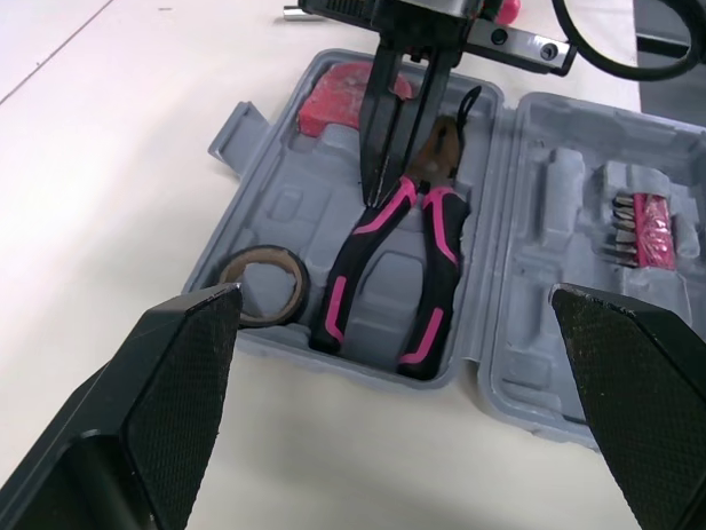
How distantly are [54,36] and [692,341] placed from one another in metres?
0.40

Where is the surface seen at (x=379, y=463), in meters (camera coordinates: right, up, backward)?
(0.010, -0.077, -0.175)

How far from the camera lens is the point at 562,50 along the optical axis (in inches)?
6.76

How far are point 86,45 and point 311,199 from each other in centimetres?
21.6

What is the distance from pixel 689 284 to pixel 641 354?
188 millimetres

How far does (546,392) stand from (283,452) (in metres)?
0.11

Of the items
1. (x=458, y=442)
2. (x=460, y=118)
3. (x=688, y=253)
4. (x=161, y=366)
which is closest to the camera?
(x=161, y=366)

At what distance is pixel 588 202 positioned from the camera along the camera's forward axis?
0.790 ft

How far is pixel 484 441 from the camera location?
0.18 metres

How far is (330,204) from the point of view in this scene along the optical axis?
233 millimetres

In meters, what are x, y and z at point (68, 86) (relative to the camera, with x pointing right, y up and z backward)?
(-0.183, 0.115, -0.289)

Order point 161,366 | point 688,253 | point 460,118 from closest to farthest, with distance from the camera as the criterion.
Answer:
point 161,366 < point 688,253 < point 460,118

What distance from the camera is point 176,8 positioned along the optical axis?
0.34 metres

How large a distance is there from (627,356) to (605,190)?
197 mm

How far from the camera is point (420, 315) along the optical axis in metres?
0.20

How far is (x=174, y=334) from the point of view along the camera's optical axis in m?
0.07

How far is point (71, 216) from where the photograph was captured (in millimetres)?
233

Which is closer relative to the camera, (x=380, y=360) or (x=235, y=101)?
(x=380, y=360)

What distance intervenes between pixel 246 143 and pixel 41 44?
7.86 inches

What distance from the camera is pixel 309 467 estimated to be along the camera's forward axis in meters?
0.17

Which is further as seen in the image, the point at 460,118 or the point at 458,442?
the point at 460,118

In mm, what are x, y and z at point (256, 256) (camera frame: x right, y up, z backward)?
(-45, 4, -213)

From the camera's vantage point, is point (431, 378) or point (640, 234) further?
point (640, 234)
